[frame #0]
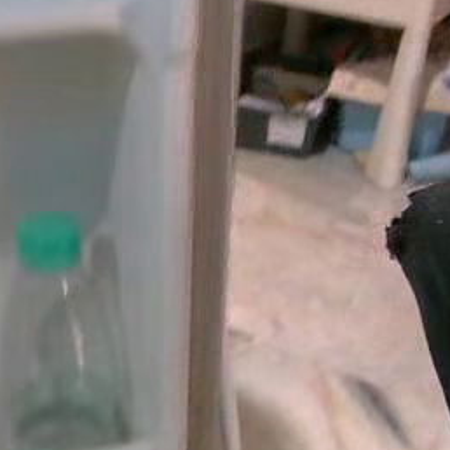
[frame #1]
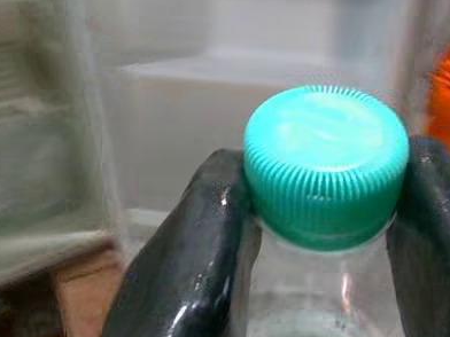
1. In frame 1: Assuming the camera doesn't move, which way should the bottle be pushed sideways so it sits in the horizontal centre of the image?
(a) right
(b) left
b
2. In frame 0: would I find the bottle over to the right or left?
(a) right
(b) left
b
